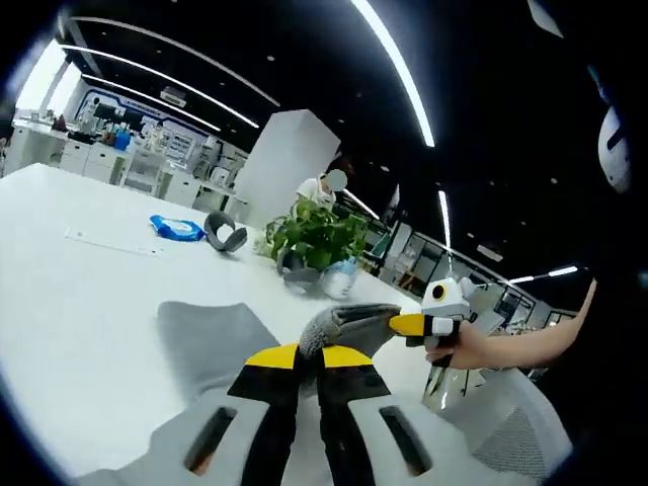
- Quick one: depth of the spot at pixel column 410, row 77, in metres? Roughly is fine. Number only.
= 1.3
- At what distance from the camera does the spot at pixel column 151, row 299 appear, in metres? Roughly is fine. Number only.
= 0.3
- For this image, determine the depth of the spot at pixel column 298, row 258. In metres, please. Roughly is fine. Number only.
= 0.7
- Give the depth of the spot at pixel column 415, row 110 relative to the camera. In metres, please. Roughly is fine. Number only.
= 1.8
- Distance of the spot at pixel column 240, row 115 from the lens, in metres? Roughly is fine. Number only.
= 4.4
- Camera-to-spot at pixel column 210, row 170 range, in metres? Roughly is fine. Number only.
= 3.2
- Where along the depth axis is the spot at pixel column 210, row 92, counting from the camera, in metres? Roughly is fine. Number only.
= 3.6
- From the spot at pixel column 210, row 170, how far is the spot at pixel column 410, row 77, in metres? Roughly is fine. Number only.
= 3.3
